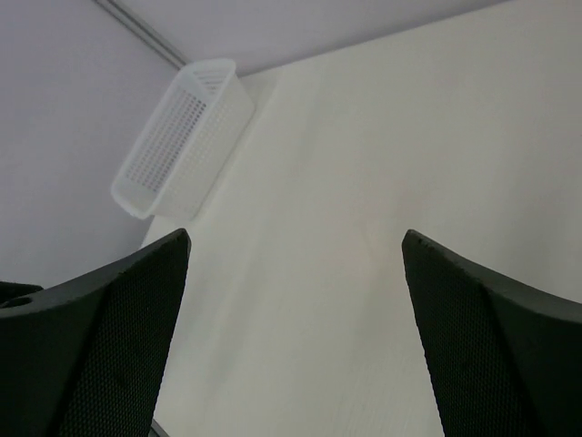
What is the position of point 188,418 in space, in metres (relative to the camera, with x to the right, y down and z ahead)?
(-0.157, 0.312, 0.510)

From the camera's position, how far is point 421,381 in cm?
34.0

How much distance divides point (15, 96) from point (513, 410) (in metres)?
0.889

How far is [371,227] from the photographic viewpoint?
449mm

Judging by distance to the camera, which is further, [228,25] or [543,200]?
[228,25]

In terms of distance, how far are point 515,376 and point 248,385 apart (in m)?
0.457

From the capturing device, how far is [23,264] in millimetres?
698

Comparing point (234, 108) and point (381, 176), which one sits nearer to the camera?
point (381, 176)

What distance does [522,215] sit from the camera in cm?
34.1

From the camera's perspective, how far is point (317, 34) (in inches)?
23.49

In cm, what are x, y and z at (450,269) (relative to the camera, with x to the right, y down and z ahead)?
(4.6, 1.8, 10.3)

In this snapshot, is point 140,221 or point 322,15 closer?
point 322,15

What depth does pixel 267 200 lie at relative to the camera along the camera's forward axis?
606 mm

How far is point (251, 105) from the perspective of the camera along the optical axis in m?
0.718

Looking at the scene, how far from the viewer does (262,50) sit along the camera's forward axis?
694 millimetres

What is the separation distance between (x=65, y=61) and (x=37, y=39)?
0.183ft

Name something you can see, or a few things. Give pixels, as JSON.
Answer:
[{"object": "white mesh basket", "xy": [182, 137]}]

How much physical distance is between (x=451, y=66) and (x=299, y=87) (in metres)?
0.294
